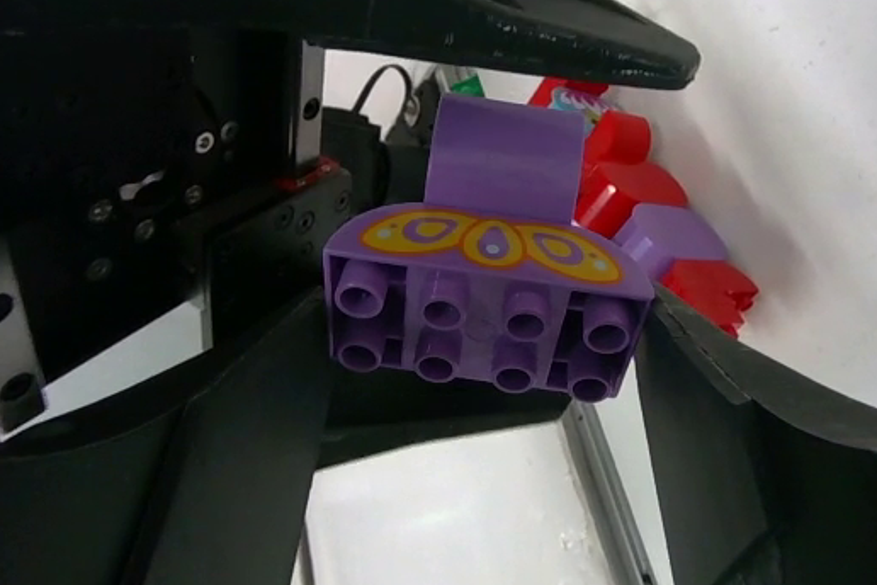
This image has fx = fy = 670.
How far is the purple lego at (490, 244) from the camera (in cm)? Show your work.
True size ≈ 5.8 cm
Edges: (346, 224), (639, 266)
Size in the image = √((639 - 346)² + (266 - 224)²) = 296 px
Depth = focal length · true size / size in the image = 670 · 5.8 / 296 = 13.1 cm
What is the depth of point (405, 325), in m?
0.14
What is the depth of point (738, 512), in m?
0.08
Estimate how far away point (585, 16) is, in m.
0.12
